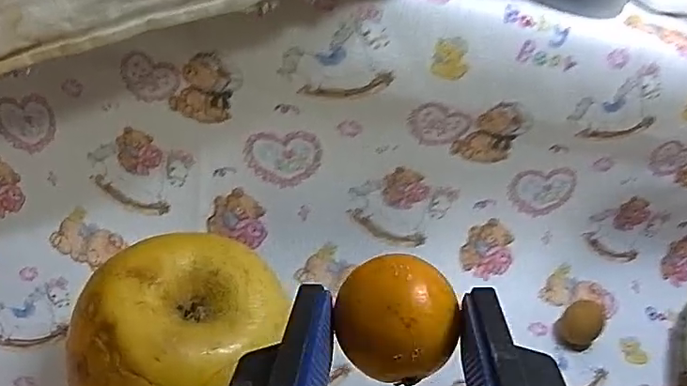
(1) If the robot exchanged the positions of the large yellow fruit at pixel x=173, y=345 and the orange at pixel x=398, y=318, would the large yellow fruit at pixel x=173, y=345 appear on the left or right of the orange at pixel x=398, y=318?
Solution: right
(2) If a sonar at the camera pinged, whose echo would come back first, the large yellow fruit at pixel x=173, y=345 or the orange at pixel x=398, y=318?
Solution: the orange
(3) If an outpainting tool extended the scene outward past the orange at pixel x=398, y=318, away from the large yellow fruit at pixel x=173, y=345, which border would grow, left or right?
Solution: right
